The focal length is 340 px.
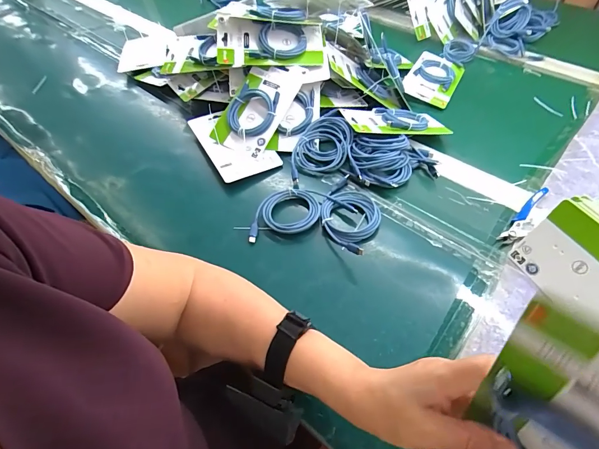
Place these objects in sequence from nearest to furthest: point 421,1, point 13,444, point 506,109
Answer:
point 13,444, point 506,109, point 421,1

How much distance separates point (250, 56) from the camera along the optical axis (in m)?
0.588

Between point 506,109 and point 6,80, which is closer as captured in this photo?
point 506,109

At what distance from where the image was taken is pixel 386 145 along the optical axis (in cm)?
52.6

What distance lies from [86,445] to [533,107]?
2.693ft

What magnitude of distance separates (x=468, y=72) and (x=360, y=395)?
2.504 ft

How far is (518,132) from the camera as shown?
0.603 metres

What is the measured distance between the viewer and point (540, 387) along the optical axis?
18.0 centimetres

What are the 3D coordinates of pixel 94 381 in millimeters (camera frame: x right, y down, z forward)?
(-114, 88, 200)

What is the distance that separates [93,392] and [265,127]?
0.453 m

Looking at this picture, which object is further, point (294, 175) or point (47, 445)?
point (294, 175)

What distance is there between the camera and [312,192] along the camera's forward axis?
51.9cm

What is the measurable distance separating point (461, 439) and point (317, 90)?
0.547 meters

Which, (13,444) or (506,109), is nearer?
(13,444)

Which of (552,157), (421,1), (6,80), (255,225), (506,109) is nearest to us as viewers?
(255,225)

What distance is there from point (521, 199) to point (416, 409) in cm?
39.9

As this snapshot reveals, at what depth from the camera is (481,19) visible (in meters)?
0.842

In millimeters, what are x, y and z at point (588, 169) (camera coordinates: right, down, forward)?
(476, -90, 536)

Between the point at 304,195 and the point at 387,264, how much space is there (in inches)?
6.19

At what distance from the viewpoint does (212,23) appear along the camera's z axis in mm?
644

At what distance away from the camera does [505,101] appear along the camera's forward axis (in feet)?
2.172

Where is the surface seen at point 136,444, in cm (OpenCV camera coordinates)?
(-9.5, 12.9, 20.7)

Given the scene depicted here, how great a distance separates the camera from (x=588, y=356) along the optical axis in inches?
5.73
